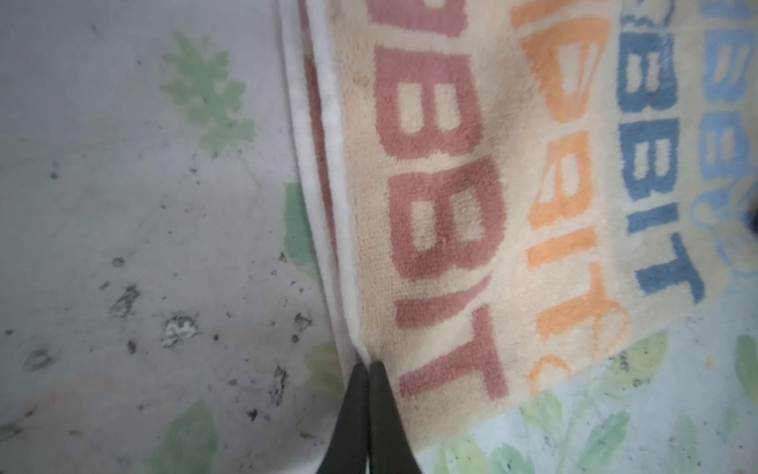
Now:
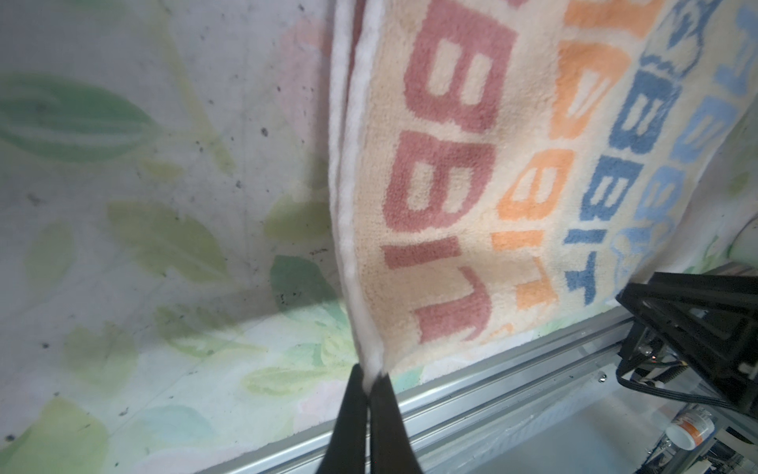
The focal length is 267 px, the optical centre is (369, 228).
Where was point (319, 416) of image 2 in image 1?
out of view
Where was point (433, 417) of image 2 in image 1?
out of view
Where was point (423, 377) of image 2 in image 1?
out of view
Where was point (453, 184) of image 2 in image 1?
moved
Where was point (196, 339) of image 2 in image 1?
out of view
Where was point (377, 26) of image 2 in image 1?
moved
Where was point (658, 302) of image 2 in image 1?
moved
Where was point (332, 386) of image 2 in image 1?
out of view
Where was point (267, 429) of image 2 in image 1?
out of view
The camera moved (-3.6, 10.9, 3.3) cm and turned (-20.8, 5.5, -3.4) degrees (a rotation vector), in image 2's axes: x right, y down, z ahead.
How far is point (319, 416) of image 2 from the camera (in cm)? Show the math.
In image 1: out of view, so can't triangulate
Depth ≈ 14.7 cm
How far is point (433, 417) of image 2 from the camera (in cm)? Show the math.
In image 1: out of view, so can't triangulate
Depth ≈ 19.5 cm
